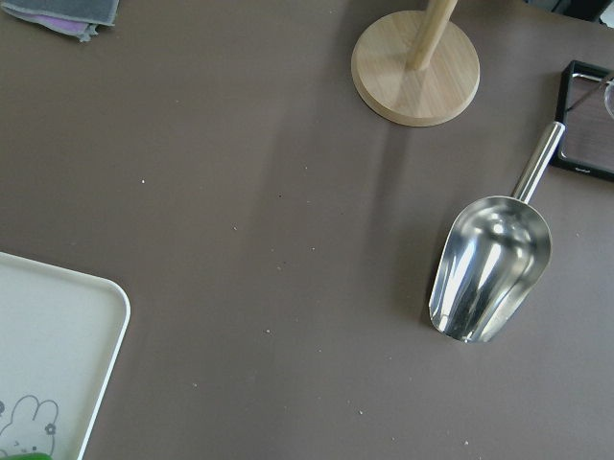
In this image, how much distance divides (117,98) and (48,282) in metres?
0.217

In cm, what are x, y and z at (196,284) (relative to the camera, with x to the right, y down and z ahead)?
(-11.5, 5.7, 45.4)

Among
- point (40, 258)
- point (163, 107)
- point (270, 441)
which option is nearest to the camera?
point (270, 441)

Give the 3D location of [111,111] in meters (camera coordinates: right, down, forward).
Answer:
(-0.223, -0.133, 0.503)

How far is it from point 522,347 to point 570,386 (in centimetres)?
5.8

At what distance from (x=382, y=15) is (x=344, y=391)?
441mm

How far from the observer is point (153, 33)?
0.532 meters

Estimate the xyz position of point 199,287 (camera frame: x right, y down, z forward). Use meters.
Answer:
(-0.111, 0.061, 0.453)

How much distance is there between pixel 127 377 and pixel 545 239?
0.426 meters

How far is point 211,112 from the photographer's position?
506 millimetres

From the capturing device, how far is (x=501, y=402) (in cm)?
43.0

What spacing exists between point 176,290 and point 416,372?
10.00 inches

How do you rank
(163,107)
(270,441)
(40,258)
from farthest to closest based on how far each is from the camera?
(163,107)
(40,258)
(270,441)

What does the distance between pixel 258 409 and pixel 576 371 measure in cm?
31.6

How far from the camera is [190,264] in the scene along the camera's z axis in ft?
1.505

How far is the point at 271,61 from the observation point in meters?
0.526

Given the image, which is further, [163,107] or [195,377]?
[163,107]

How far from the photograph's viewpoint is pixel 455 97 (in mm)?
507

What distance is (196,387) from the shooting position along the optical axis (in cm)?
42.7

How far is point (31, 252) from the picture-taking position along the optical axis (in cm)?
45.8

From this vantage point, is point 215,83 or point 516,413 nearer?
point 516,413

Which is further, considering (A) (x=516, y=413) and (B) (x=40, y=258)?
(B) (x=40, y=258)

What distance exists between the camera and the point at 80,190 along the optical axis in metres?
0.477
